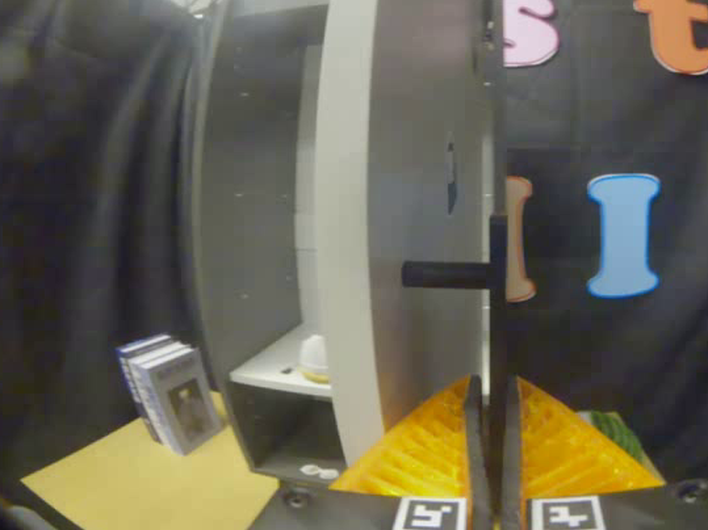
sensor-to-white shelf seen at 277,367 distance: 61.6 centimetres.
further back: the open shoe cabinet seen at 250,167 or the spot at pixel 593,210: The spot at pixel 593,210.
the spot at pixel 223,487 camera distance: 72.3 centimetres.
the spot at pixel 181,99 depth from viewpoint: 109.8 centimetres.
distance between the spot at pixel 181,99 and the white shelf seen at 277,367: 92.9 centimetres.
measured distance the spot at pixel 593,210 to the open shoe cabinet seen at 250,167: 70.8 centimetres.
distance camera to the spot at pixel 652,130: 72.5 centimetres.
